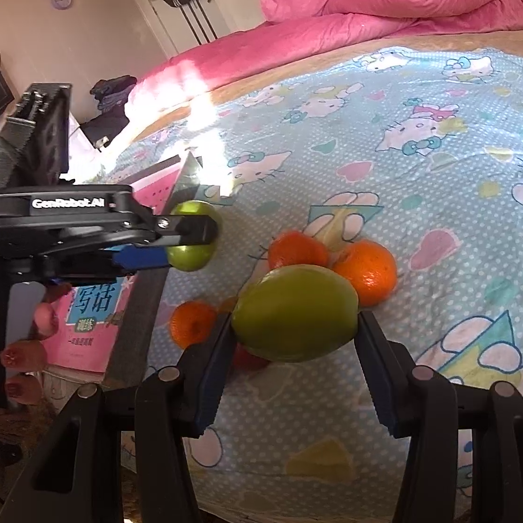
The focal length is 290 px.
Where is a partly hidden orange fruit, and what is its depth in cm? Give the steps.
Position in the image: (366, 265)
Opposite edges: (348, 245), (388, 296)
Size in pixels = √((388 − 348)² + (296 − 245)²) = 65 px
True size ≈ 4.0 cm
Distance = focal length × true size ÷ size in pixels = 290 × 4.0 ÷ 65 = 17.8 cm
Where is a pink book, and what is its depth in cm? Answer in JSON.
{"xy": [89, 313], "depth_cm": 25.4}
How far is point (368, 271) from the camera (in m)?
0.161
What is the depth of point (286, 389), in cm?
15.3
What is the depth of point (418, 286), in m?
0.164
